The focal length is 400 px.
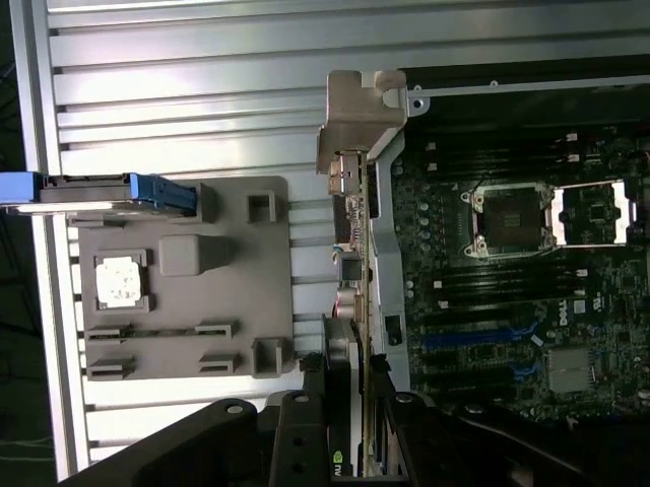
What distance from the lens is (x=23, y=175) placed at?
26.3cm

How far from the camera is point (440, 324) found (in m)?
0.412

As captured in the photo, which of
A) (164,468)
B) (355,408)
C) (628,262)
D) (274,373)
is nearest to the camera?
(164,468)

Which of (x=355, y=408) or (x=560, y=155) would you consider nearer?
(x=355, y=408)

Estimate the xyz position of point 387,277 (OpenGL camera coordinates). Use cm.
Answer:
(4.1, -1.9, -25.9)

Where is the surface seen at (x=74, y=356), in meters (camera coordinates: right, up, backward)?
(-0.270, -0.117, -0.429)

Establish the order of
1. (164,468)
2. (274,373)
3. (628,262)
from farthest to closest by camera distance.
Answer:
(628,262)
(274,373)
(164,468)

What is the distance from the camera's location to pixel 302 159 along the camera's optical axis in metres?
0.425

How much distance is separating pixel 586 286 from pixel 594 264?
0.082ft

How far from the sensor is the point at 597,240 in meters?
0.415

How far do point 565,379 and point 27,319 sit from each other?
1473 millimetres

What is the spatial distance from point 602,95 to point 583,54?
14.8 centimetres

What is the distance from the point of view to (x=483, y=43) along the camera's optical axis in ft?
1.389

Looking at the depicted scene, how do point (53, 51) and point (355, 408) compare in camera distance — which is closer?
point (355, 408)

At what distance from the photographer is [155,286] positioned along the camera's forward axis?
422 mm

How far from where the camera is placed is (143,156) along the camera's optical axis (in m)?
0.425

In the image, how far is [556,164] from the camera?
40.9 cm

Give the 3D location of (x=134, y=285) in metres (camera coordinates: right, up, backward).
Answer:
(-0.192, -0.038, -0.404)

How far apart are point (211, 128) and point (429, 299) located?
0.291m

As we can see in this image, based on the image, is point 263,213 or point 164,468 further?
point 263,213

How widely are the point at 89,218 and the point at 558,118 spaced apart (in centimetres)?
45.2

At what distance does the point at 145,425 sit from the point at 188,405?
53 mm

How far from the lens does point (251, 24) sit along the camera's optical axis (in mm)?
421
